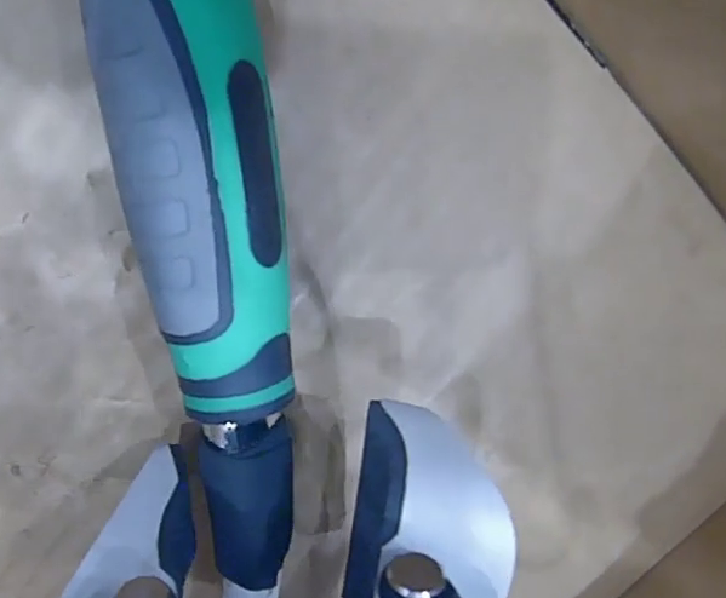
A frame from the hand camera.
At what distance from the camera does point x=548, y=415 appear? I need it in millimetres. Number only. 165
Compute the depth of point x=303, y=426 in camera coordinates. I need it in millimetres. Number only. 149
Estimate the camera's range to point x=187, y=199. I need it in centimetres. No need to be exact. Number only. 10
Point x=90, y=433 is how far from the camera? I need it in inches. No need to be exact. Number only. 5
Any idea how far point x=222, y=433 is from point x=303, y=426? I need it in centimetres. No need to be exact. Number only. 4
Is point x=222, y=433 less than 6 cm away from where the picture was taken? No
